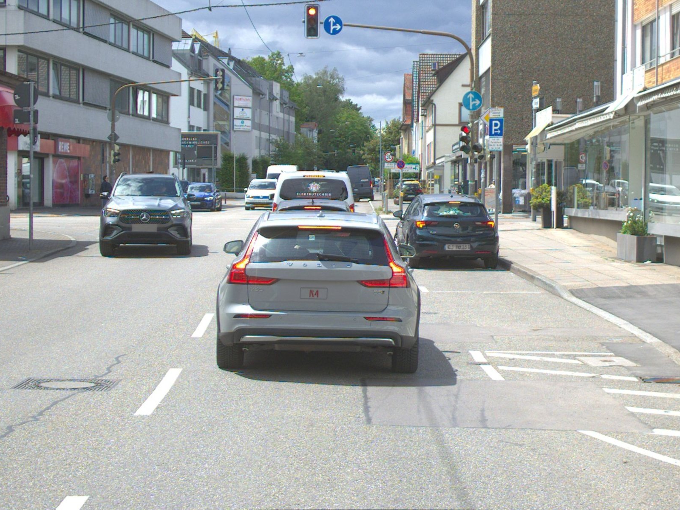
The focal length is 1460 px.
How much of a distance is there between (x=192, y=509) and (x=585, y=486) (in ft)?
7.50

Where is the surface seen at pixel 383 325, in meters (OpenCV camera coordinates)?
(0.38, 0.60, 12.55)

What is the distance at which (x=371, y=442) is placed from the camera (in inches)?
378

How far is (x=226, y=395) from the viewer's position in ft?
38.6

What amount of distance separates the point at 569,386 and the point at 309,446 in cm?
433

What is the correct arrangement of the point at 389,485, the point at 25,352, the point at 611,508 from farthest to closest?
1. the point at 25,352
2. the point at 389,485
3. the point at 611,508

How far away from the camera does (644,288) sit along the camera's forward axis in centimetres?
2279

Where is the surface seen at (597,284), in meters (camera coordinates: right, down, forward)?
(4.17, 0.47, 23.54)

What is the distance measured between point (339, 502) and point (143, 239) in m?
24.6

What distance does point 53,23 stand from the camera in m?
66.1

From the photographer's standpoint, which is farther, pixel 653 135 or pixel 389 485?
pixel 653 135

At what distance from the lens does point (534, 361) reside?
1480 centimetres

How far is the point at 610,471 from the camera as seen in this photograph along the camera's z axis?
8.78 meters

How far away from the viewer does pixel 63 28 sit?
6767 cm

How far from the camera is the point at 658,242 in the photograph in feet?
91.6

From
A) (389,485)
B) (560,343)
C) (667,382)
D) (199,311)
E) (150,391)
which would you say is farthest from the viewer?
(199,311)

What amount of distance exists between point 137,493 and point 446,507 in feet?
5.42

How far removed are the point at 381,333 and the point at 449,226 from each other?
1592cm

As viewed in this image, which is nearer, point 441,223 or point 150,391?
point 150,391

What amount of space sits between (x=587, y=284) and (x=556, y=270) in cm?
294

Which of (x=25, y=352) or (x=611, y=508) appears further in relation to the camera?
(x=25, y=352)

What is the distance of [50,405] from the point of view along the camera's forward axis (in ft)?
36.2

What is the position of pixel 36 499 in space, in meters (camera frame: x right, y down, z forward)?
(-1.57, 1.26, 7.56)
